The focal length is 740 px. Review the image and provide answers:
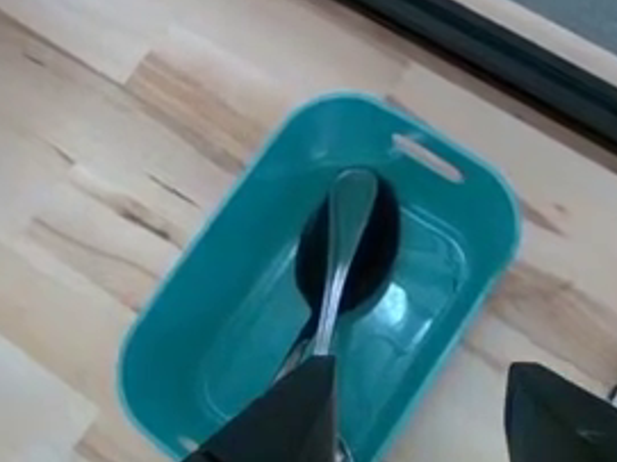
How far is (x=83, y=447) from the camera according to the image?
1.087 feet

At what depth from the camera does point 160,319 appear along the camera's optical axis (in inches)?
11.37

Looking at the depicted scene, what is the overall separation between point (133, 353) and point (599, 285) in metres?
0.200

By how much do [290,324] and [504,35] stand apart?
16.6 cm

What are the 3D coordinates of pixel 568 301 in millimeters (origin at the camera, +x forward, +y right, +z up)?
(320, 115, -31)

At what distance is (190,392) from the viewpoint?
31.5cm

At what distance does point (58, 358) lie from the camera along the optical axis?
0.345 meters

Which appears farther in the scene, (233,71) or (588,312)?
(233,71)

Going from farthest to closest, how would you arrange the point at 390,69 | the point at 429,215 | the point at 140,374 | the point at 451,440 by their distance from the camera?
the point at 390,69 > the point at 429,215 > the point at 451,440 > the point at 140,374

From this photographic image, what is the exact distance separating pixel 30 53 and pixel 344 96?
191mm

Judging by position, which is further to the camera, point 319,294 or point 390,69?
point 390,69

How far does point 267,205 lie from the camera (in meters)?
0.313

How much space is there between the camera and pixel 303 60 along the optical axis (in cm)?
37.3

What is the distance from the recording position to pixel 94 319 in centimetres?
34.8

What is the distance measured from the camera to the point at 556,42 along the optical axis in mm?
346

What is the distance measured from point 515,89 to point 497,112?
0.044ft

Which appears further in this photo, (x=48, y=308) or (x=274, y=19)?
(x=274, y=19)

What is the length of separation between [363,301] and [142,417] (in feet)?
0.333

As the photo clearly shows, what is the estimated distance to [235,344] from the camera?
0.328 m

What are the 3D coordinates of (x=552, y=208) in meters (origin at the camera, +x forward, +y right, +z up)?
(0.333, 0.112, 0.010)

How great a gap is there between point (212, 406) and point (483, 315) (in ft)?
0.412

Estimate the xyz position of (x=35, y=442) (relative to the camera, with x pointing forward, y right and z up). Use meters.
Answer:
(0.335, -0.122, -0.095)

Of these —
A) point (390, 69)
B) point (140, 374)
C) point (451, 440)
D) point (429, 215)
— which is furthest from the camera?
point (390, 69)
